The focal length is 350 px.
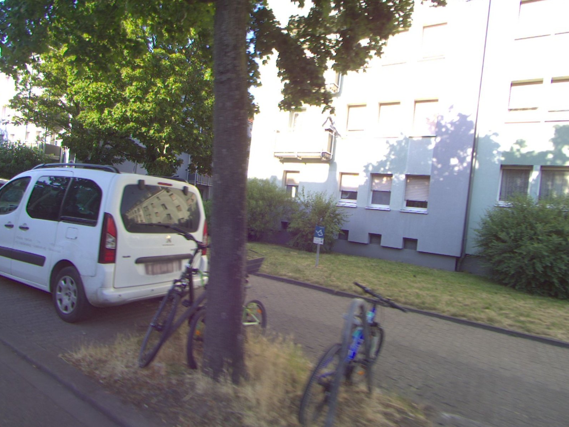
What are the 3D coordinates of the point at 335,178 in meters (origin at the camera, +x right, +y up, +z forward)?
(2.16, 1.39, 14.71)

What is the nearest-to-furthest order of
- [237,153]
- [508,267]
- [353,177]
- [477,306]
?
[237,153]
[477,306]
[508,267]
[353,177]

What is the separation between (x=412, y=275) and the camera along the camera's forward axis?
9.58m

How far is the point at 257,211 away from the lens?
42.8 feet

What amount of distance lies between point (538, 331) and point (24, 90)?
25.9m

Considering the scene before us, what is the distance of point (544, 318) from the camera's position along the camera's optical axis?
20.1ft

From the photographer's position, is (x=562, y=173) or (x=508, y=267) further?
(x=562, y=173)

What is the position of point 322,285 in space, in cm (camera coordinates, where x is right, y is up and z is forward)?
(81, -149, 749)

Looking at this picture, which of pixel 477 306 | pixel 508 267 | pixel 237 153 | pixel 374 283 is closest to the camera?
pixel 237 153

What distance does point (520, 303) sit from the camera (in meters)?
7.26

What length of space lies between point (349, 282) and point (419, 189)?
6878 millimetres

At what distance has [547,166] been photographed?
36.7ft

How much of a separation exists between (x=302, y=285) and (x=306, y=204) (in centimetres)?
812

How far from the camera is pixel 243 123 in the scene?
3.02 m

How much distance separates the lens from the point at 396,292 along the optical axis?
281 inches

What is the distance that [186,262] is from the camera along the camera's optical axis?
193 inches

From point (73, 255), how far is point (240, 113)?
2.60 metres

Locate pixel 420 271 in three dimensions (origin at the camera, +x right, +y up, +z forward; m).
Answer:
(4.22, -1.74, 10.73)

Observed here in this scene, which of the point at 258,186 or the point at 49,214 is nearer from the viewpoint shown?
the point at 49,214

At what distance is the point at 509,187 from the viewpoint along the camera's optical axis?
39.3ft

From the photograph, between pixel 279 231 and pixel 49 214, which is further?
pixel 279 231

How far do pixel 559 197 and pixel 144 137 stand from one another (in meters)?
16.1

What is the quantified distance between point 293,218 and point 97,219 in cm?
1042
